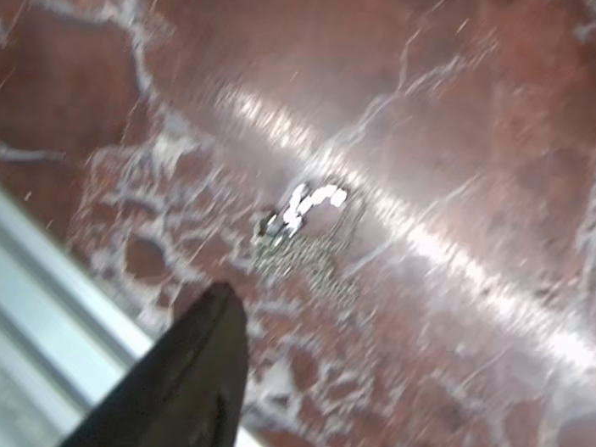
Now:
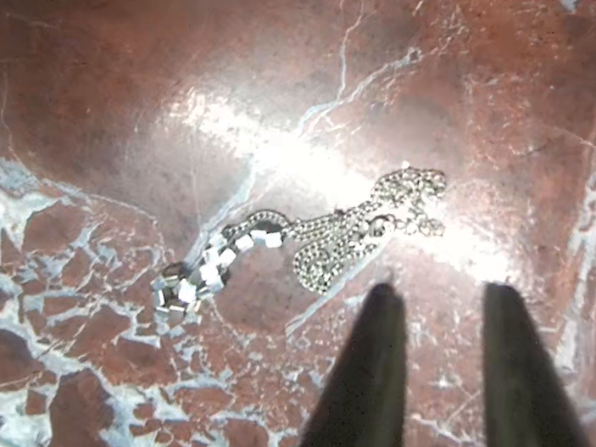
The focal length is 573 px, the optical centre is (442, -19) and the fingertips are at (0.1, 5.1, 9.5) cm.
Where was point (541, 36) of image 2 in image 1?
[558, 58]
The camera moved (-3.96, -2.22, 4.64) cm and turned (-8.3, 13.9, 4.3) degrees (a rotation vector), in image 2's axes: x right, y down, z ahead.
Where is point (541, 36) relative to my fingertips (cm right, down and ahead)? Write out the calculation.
Match in image 1: (558, 58)
Lens distortion: small
With the camera's turn undone = (558, 58) rotated by (8.3, -13.9, -4.3) degrees = (419, -30)
Disparity in x = 419 − 541 = -122 px
Pixels from centre = 419 − 442 = -23 px
Depth = (focal length × move right − pixels from centre × move ahead) / disparity = (573 × (-3.96) − (-23) × 4.64) / (-122) = (-2269.08 − (-106.72)) / (-122) = -2162.36 / (-122) = 17.7 cm
Right of the camera = (x − centre x) × depth / focal length = (541 − 442) × 17.7 / 573 = 3.1 cm
Down from the camera = (y − centre y) × depth / focal length = (36 − (-19)) × 17.7 / 573 = 1.7 cm
From the fingertips = (right, down, depth) − fingertips = (3.1, 1.7, 17.7) − (0.1, 5.1, 9.5) = (3.0, -3.4, 8.2) cm
Between the fingers? no
